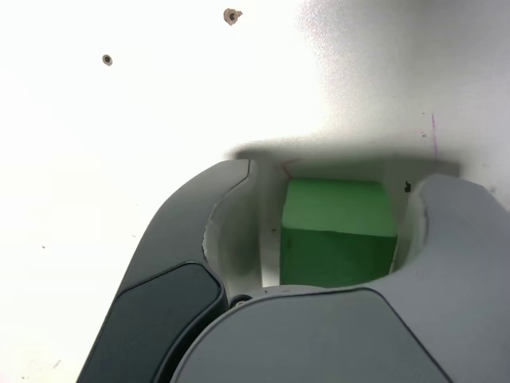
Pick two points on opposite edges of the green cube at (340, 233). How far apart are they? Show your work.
Real size ≈ 3.8 cm
Endpoints: (281, 231), (396, 235)
Size in pixels = sqrt((396 - 281)^2 + (235 - 231)^2) = 115 px
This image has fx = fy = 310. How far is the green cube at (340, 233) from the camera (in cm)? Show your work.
Depth = focal length * real size / size in pixels = 310 * 3.8 / 115 = 10.2 cm
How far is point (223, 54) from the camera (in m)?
0.123
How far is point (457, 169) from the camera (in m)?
0.128
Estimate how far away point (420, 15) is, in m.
0.105
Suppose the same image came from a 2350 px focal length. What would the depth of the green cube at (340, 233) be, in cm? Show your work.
Depth = focal length * real size / size in pixels = 2350 * 3.8 / 115 = 77.7 cm
